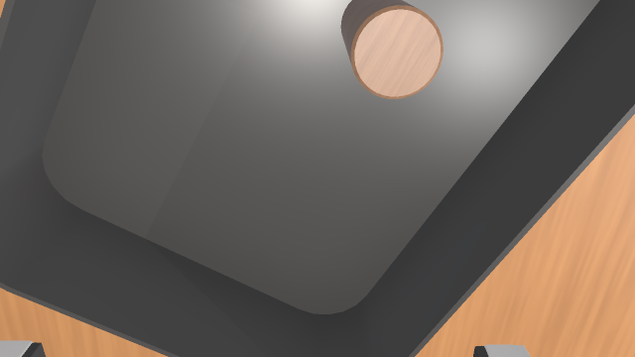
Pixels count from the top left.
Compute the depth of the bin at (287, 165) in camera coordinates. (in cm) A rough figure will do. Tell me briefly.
Seen from the camera, the bin at (287, 165) lies at a depth of 24 centimetres.

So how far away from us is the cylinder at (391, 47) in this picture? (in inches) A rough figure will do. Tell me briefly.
The distance between the lens and the cylinder at (391, 47) is 6 inches.

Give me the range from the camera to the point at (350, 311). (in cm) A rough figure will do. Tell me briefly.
Measured from the camera, the point at (350, 311) is 28 centimetres away.

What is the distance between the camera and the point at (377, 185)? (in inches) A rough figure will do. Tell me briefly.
The camera is separated from the point at (377, 185) by 10 inches.

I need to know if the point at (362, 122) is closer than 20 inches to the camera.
Yes

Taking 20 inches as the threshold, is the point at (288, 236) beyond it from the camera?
No

